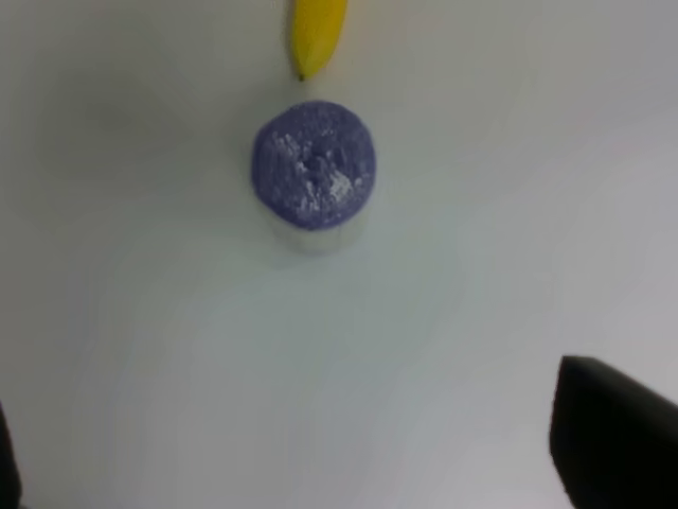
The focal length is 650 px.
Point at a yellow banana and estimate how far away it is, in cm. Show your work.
Pixel: (319, 18)
Edge pixels: (292, 39), (338, 39)
Apparent size = 338 - 292 = 46 px
Real size ≈ 2.9 cm
Depth = focal length · real size / apparent size = 650 · 2.9 / 46 = 41.0 cm
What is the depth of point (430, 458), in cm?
41.0
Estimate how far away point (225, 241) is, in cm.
42.1
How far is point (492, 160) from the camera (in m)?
0.430
